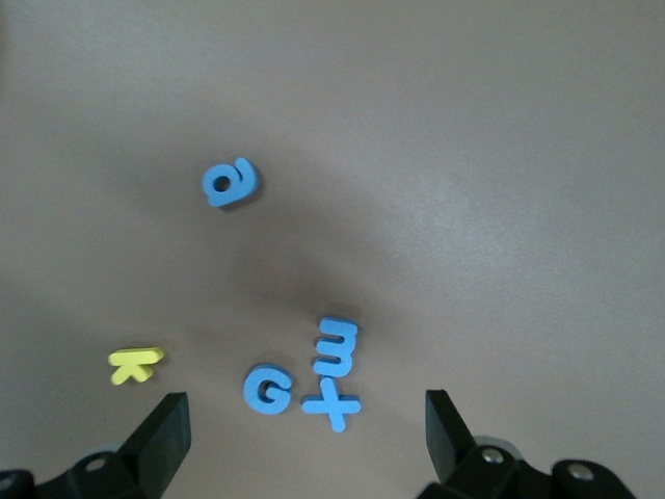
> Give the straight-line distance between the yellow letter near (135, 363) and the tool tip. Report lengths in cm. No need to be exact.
16
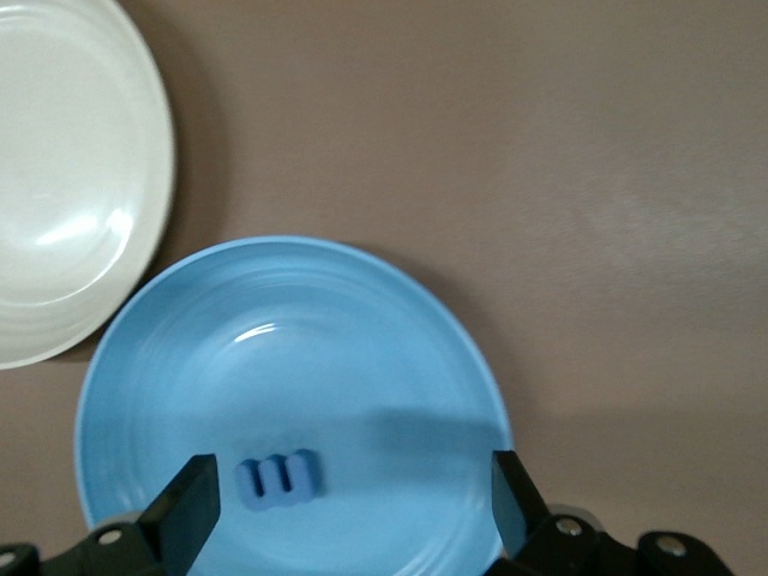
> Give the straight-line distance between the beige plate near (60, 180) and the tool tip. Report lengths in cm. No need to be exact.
21
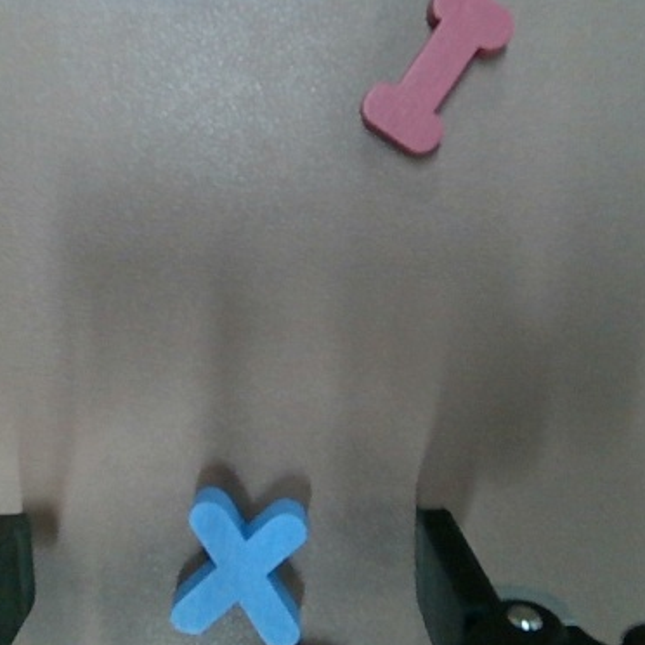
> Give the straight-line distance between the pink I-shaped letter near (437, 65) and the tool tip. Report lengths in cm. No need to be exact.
12
